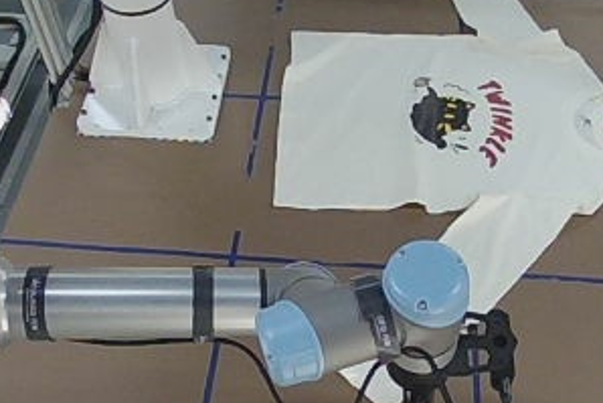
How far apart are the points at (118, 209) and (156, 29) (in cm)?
32.1
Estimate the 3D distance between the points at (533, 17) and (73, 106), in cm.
98.7
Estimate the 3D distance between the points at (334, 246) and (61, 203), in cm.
49.0
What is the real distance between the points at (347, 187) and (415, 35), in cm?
45.7
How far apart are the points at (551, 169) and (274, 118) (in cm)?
53.1
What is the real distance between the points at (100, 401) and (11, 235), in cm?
36.2
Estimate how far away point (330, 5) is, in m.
1.668
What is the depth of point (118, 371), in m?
1.125
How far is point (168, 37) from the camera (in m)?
1.333
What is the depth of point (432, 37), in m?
1.580
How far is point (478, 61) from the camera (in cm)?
154.1
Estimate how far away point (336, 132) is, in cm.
141.2
